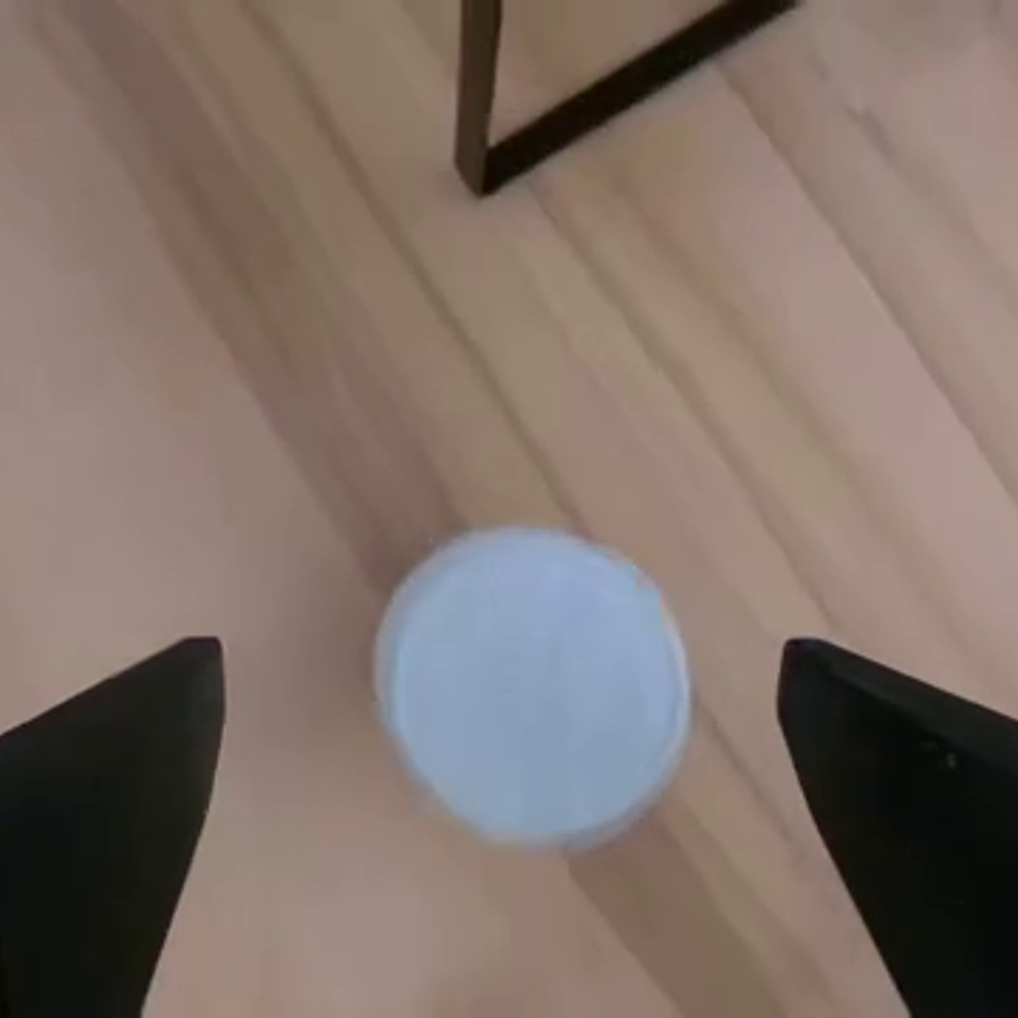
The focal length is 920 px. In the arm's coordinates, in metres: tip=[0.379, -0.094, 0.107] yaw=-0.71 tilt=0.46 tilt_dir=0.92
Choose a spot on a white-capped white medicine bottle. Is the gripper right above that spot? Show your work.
White-capped white medicine bottle: pixel (533, 682)
Spot straight below the gripper: (506, 661)
Offset right in the image ≈ 0.004 m
Offset up in the image ≈ -0.003 m
Image right, in the arm's axes = (cos(yaw), sin(yaw)) = (cos(-0.71), sin(-0.71)) = (0.758, -0.652)
Image up, in the arm's axes = (-sin(yaw), cos(yaw)) = (0.652, 0.758)
Move = offset right × image right + offset up × image up = 0.004 × (0.758, -0.652) + (-0.003) × (0.652, 0.758) = (0.001, -0.005) m
New position = tip + move = (0.379, -0.094) + (0.001, -0.005) = (0.380, -0.099) m
Distance to move = √(0.001² + (-0.005)²) = 0.005 m
Lined up (within 0.02 m)? 0.005 < 0.02, so yes
